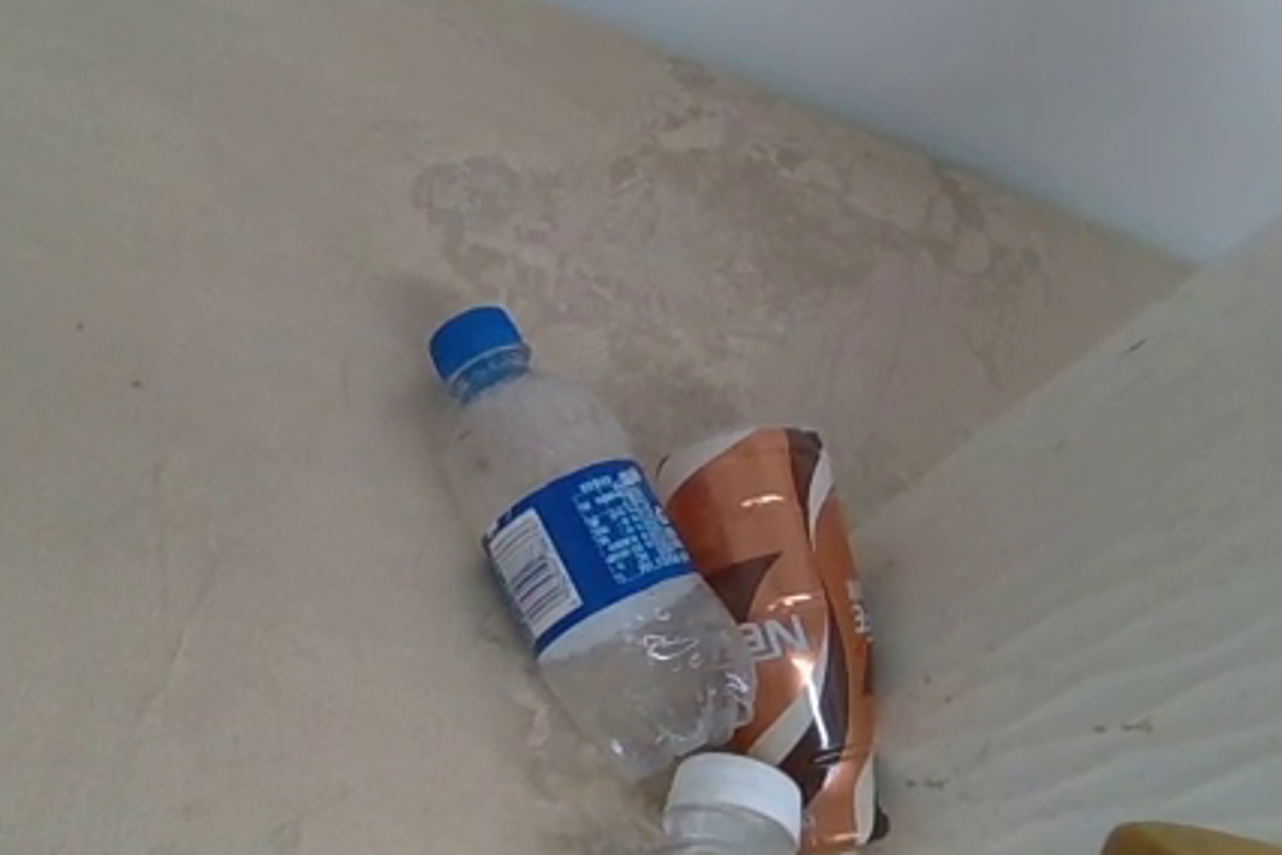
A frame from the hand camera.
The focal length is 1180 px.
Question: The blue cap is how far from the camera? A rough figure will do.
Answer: 15 inches.

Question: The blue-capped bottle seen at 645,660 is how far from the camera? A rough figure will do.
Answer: 13 inches.

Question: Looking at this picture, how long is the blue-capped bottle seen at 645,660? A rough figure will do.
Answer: 6 inches.

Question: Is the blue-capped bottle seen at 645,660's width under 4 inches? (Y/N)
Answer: Y.

